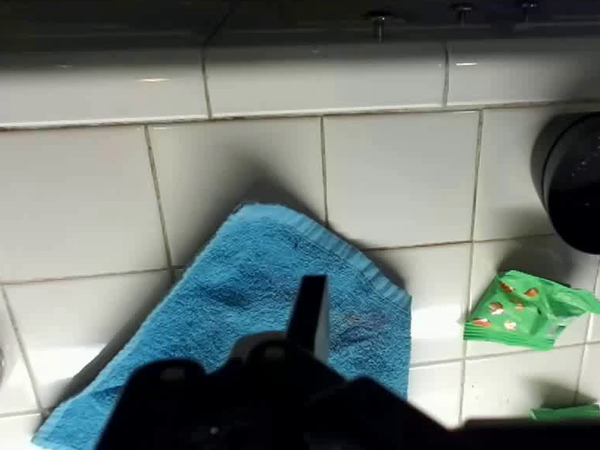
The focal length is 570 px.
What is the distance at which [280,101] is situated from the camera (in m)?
0.376

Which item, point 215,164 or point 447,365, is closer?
point 215,164

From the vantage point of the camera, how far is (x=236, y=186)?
399mm

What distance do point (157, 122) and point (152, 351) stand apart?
0.554 ft

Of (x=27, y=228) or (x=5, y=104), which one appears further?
(x=27, y=228)

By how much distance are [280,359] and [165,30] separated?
13.21 inches

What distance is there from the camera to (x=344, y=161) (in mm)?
395

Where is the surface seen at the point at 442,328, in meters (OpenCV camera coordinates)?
(0.117, 0.085, 0.457)

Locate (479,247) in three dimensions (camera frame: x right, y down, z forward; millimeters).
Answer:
(138, 18, 427)

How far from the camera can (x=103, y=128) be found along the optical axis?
379mm

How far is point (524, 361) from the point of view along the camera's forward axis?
47.6 centimetres

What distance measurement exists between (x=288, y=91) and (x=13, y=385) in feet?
0.979

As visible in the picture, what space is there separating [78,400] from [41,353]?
4.3 centimetres

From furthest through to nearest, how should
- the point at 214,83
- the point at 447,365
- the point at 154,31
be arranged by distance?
the point at 447,365
the point at 154,31
the point at 214,83

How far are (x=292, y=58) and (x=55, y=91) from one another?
14.4cm

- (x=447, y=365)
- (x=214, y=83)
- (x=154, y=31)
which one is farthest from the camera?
(x=447, y=365)

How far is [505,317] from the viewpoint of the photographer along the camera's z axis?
1.427 feet

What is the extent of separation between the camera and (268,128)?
38.3 centimetres

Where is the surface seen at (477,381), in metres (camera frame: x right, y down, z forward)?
(0.154, 0.137, 0.483)

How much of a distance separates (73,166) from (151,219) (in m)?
0.058

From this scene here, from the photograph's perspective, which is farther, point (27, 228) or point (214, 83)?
point (27, 228)

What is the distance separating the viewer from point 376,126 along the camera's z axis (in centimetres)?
38.5

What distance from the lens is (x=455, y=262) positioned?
1.417ft
